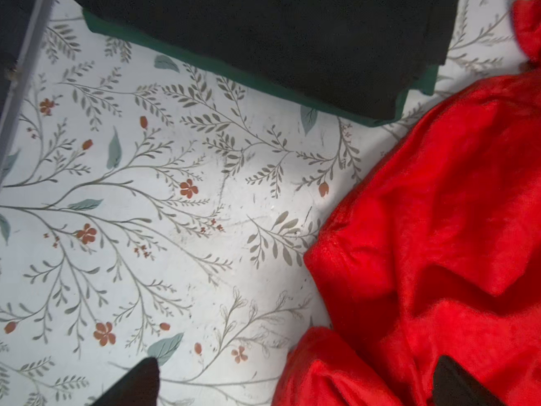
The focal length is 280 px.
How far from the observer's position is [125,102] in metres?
0.24

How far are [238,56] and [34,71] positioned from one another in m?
0.19

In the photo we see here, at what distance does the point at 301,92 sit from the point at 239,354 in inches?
7.41

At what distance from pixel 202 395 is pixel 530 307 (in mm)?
236

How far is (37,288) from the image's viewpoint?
241mm

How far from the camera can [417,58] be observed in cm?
18.0

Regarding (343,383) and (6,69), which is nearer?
(343,383)

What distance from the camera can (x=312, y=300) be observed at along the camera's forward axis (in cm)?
21.0

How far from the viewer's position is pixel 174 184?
23.2 cm

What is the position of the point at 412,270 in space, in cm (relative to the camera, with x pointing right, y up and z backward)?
(10.2, -4.5, -19.0)

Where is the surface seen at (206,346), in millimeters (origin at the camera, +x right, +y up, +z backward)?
(-49, -104, -218)

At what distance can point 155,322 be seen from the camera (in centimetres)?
22.5

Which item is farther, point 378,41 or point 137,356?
point 137,356

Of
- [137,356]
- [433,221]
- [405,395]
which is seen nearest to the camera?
[405,395]

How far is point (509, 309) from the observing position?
0.16 meters

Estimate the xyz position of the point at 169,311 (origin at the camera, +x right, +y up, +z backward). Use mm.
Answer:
(-78, -80, -224)

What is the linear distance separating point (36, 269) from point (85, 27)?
192 mm

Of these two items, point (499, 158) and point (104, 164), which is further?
point (104, 164)

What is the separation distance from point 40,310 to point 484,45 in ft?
1.33

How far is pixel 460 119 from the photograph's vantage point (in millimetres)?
193

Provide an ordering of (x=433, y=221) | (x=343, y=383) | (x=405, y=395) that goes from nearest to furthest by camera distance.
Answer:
(x=343, y=383) < (x=405, y=395) < (x=433, y=221)

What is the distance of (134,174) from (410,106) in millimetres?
226

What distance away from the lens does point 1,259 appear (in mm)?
247
